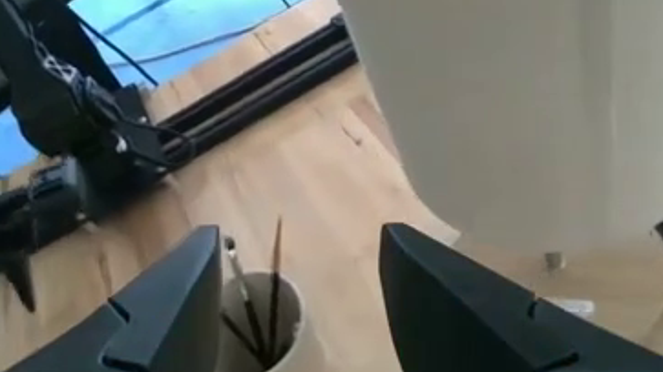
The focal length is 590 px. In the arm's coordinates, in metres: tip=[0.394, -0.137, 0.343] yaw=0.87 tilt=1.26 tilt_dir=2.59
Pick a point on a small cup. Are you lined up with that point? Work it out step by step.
Small cup: pixel (262, 336)
Where the gripper would land if lowered straight down: below the image
Error right in the image ≈ -0.128 m
Error up in the image ≈ 0.166 m
Image right, in the arm's axes = (cos(yaw), sin(yaw)) = (cos(0.87), sin(0.87)) = (0.645, 0.764)
Image up, in the arm's axes = (-sin(yaw), cos(yaw)) = (-0.764, 0.645)
Move = error right × image right + error up × image up = -0.128 × (0.645, 0.764) + 0.166 × (-0.764, 0.645) = (-0.209, 0.009) m
New position = tip + move = (0.394, -0.137) + (-0.209, 0.009) = (0.185, -0.128) m
Length of the move = √((-0.209)² + 0.009²) = 0.209 m
Lined up (within 0.02 m)? 0.209 ≥ 0.02, so no
